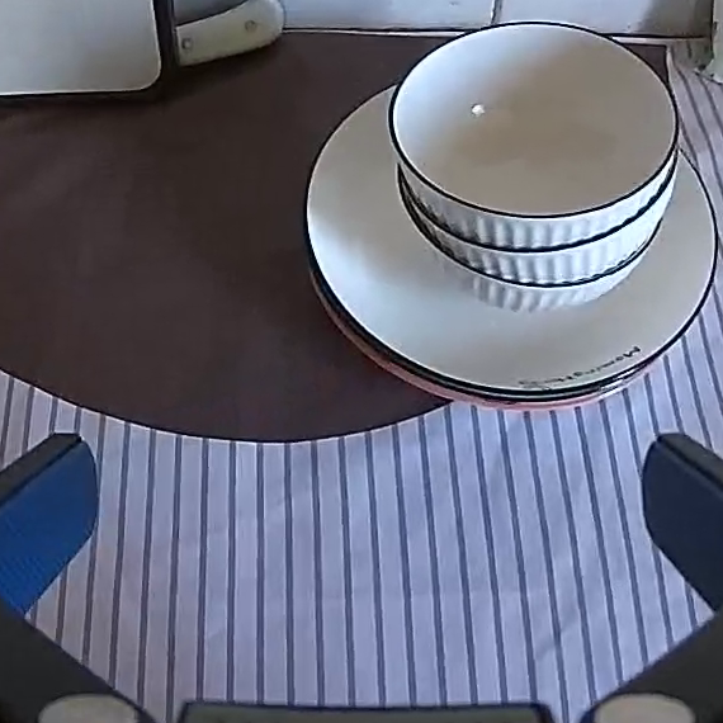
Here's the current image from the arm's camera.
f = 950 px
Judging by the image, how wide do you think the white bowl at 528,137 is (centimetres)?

Somewhere near 11.6 cm.

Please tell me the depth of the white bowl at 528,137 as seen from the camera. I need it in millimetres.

It's about 396 mm away.

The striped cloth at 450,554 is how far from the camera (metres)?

Maybe 0.395 m.

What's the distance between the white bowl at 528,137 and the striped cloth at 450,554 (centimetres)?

It's about 18.4 cm.

